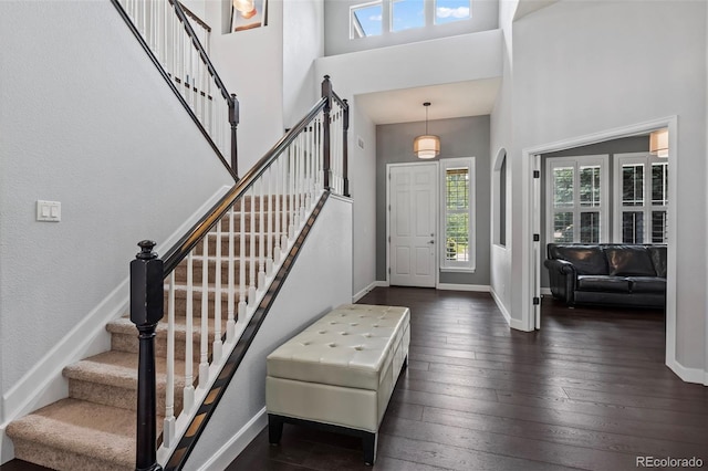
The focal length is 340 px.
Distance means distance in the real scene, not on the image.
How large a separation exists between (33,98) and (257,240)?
4.96ft

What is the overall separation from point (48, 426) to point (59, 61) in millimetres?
1983

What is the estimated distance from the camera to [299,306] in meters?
2.54

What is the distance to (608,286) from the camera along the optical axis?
4.76m

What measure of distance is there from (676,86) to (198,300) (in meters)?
4.02

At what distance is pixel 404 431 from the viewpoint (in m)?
1.97

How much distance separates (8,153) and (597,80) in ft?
14.6

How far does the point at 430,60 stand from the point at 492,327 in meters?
3.72

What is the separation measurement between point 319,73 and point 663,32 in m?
4.14

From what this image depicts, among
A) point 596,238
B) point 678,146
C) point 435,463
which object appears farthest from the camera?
point 596,238

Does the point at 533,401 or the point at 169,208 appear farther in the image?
the point at 169,208

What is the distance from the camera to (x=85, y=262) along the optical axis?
82.6 inches

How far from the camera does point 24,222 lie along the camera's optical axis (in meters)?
1.77

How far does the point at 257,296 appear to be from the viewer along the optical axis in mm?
2051

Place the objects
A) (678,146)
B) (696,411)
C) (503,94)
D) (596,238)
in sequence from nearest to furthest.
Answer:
(696,411)
(678,146)
(503,94)
(596,238)

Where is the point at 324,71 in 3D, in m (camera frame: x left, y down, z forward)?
(0.46, -2.58, 5.32)

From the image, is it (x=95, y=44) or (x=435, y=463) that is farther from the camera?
(x=95, y=44)

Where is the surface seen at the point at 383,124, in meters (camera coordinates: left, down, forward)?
(-0.57, -2.16, 6.59)

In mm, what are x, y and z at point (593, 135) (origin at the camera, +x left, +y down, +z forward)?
(-2275, -951, 3217)

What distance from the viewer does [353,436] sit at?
1794mm

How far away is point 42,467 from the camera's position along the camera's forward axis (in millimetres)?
1628

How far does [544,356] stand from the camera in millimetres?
3100
